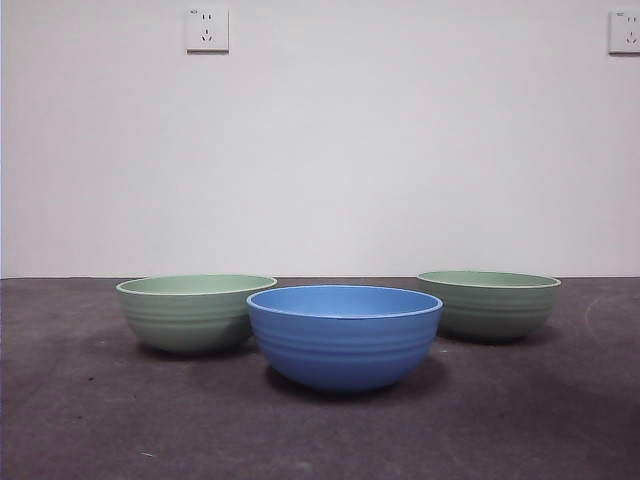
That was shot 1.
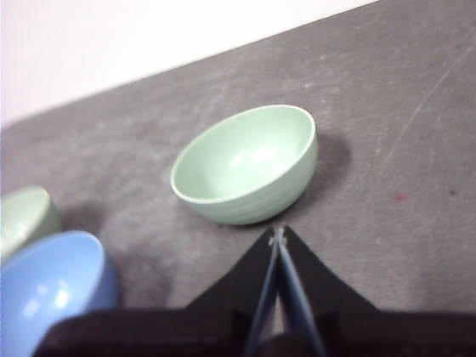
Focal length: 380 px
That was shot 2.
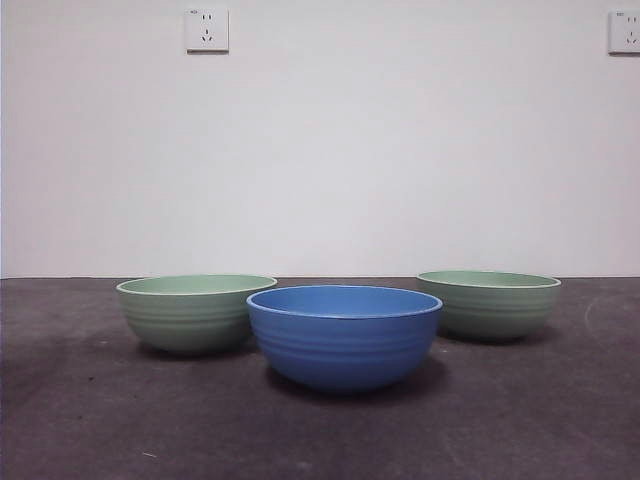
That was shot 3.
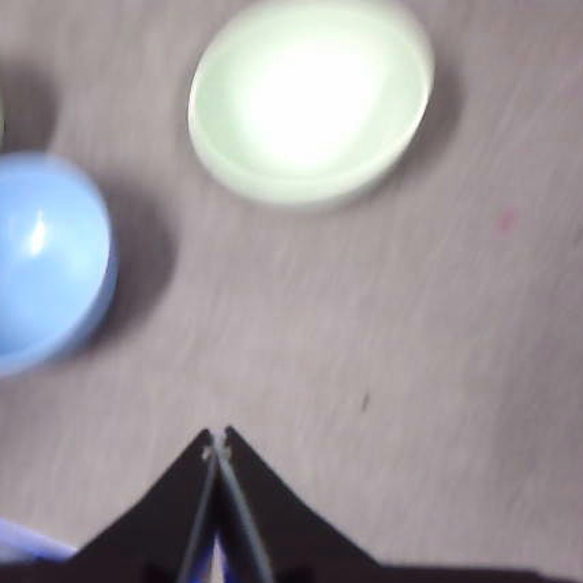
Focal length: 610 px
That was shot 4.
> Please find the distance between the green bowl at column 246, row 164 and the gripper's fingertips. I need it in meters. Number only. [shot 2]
0.258
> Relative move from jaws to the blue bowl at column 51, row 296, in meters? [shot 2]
left 0.197, down 0.158, forward 0.155
